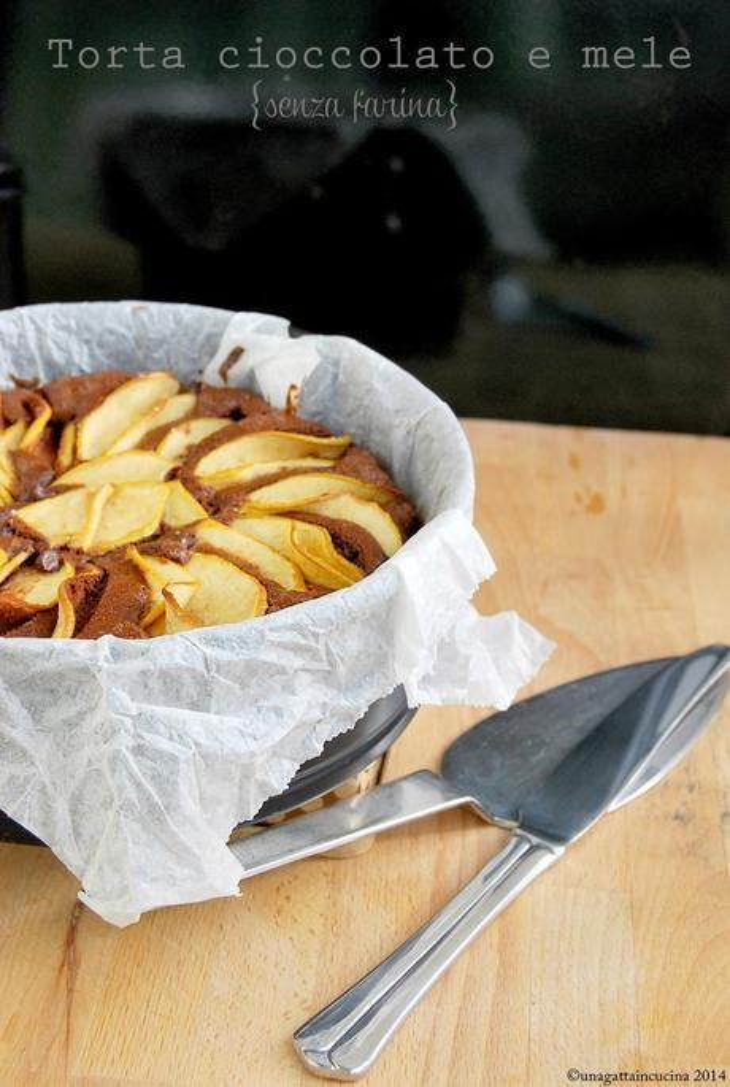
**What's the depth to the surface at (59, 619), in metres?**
0.620 metres.

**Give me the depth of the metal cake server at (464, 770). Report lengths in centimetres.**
67.1 centimetres.

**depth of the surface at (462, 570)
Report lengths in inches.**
24.7 inches.

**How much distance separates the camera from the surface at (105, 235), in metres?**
0.851 metres.

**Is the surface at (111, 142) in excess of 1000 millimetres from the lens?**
No.

